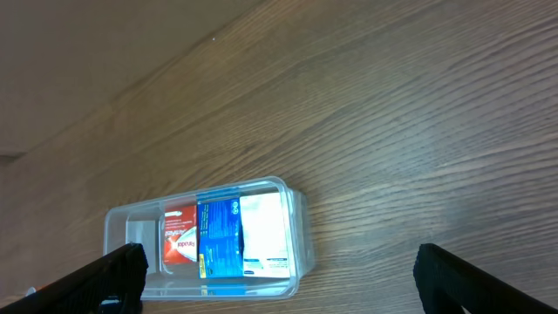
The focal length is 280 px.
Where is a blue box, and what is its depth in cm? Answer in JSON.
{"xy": [220, 225], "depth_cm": 42.2}
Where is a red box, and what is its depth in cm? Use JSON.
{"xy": [180, 217], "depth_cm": 46.3}
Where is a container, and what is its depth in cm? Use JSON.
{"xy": [134, 221], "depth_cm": 46.3}
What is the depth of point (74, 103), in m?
0.662
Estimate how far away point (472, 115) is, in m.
0.332
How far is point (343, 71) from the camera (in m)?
0.415
